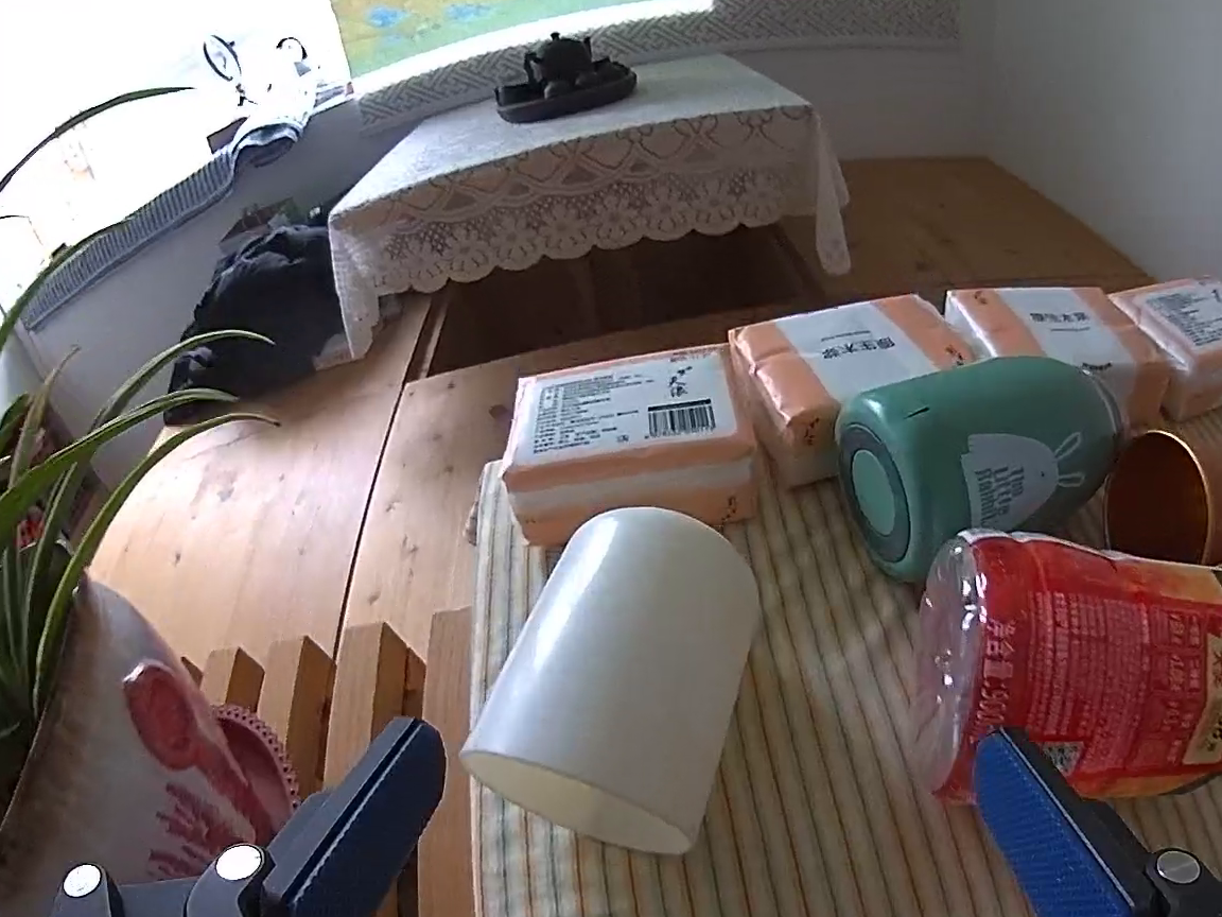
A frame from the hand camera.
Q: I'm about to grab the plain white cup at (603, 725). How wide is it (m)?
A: 0.068 metres.
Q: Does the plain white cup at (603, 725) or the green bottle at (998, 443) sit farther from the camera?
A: The green bottle.
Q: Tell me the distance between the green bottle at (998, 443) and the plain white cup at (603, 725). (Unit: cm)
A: 16.3 centimetres.
